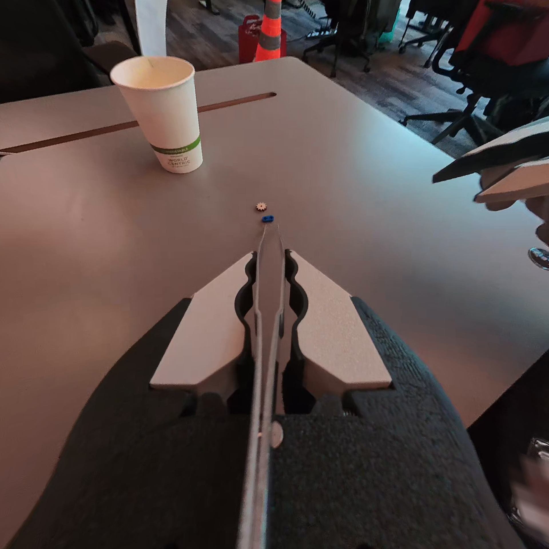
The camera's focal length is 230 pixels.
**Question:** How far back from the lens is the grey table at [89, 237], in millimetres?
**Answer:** 275 mm

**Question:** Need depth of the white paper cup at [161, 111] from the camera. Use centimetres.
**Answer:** 26.3 cm

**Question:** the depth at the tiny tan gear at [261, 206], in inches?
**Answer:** 12.1 in

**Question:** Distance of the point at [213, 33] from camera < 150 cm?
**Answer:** Nope

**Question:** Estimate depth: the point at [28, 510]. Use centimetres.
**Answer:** 15.6 cm

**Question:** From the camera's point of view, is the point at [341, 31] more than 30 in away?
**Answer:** Yep

